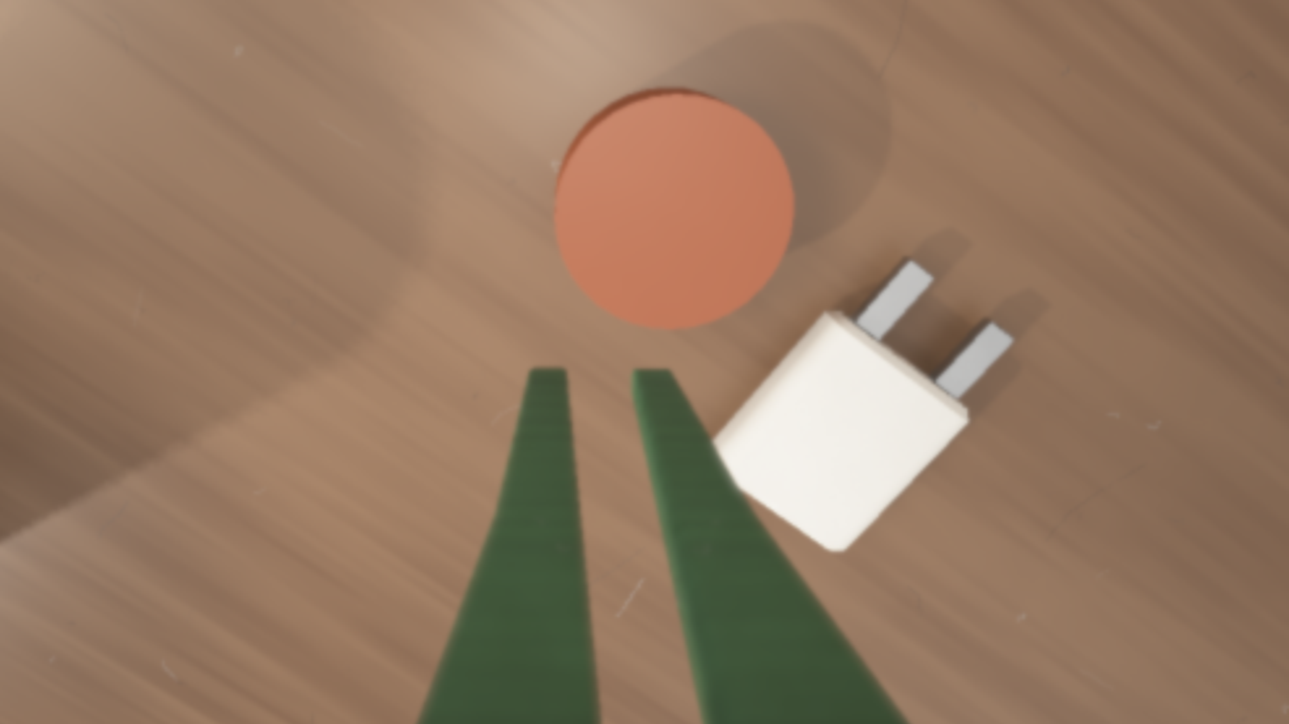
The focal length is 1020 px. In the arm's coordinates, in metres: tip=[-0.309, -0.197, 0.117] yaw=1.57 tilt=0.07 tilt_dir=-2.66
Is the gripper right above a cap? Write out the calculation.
Cap: at (673, 207)
Spot straight below the gripper: (587, 262)
Error right in the image ≈ 0.016 m
Error up in the image ≈ 0.011 m
Image right, in the arm's axes = (cos(yaw), sin(yaw)) = (cos(1.57), sin(1.57)) = (0.001, 1.000)
Image up, in the arm's axes = (-sin(yaw), cos(yaw)) = (-1.000, 0.001)
Move = error right × image right + error up × image up = 0.016 × (0.001, 1.000) + 0.011 × (-1.000, 0.001) = (-0.011, 0.016) m
New position = tip + move = (-0.309, -0.197) + (-0.011, 0.016) = (-0.320, -0.181) m
Distance to move = √((-0.011)² + 0.016²) = 0.019 m
Lined up (within 0.02 m)? 0.019 < 0.02, so yes
